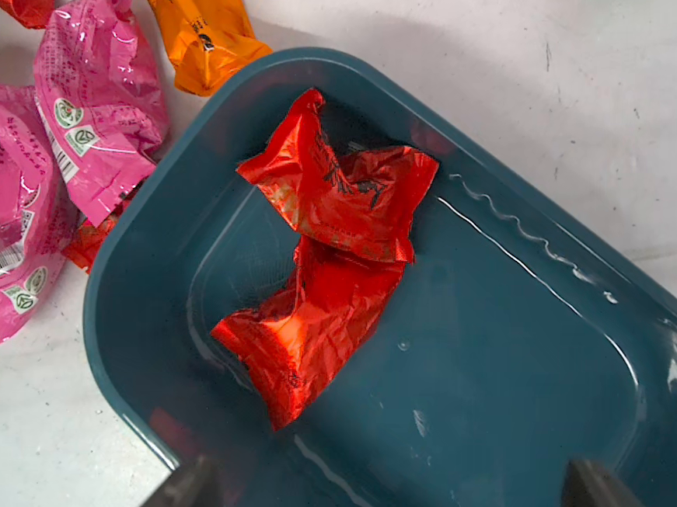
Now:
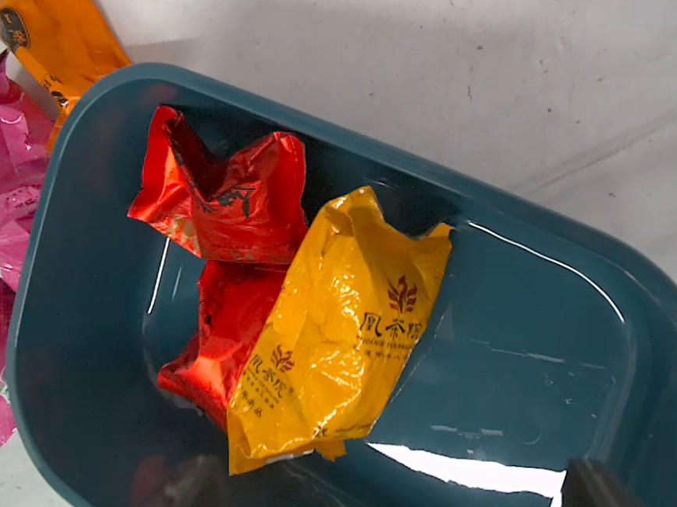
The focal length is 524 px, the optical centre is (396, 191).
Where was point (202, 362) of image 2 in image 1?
[290, 321]
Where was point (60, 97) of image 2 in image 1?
[205, 40]
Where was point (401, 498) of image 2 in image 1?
[406, 497]
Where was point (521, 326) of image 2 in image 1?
[552, 370]
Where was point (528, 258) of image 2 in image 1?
[572, 316]
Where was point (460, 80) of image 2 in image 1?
[551, 160]
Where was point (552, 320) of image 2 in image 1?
[578, 371]
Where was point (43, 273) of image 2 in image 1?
[156, 194]
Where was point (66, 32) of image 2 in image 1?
out of view
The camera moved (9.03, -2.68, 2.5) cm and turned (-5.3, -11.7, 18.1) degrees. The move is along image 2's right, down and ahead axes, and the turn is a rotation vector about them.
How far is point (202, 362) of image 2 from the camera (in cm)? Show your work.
In image 1: (290, 321)
Lens distortion: small, but non-square pixels can throw off triangulation
Depth ≈ 20.7 cm
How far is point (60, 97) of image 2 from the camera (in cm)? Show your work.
In image 1: (205, 40)
Lens distortion: small, but non-square pixels can throw off triangulation
Depth ≈ 23.3 cm
